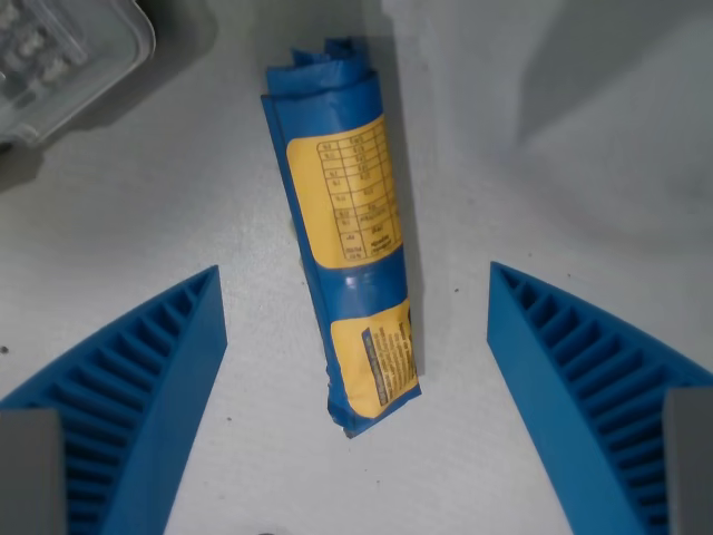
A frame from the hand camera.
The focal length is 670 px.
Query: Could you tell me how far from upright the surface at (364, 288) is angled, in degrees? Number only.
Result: 87
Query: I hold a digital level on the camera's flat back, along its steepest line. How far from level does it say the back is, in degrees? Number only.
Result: 26
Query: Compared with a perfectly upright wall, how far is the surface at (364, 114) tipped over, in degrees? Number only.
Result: 62
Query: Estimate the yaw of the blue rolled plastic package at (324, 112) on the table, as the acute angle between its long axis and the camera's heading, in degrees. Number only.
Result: 8
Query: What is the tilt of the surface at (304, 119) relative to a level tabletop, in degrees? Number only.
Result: 23
